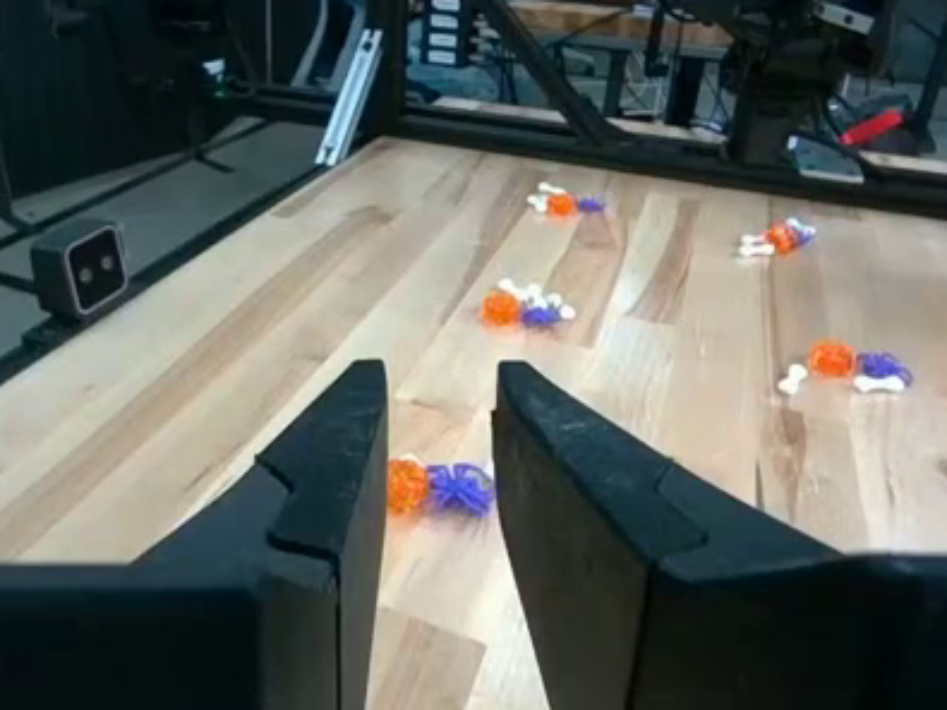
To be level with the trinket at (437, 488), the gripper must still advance 187 millimetres.
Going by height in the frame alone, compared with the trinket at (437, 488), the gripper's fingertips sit higher.
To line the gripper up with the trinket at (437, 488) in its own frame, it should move 15 millimetres right and 148 millimetres down.
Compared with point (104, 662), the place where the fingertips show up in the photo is higher.
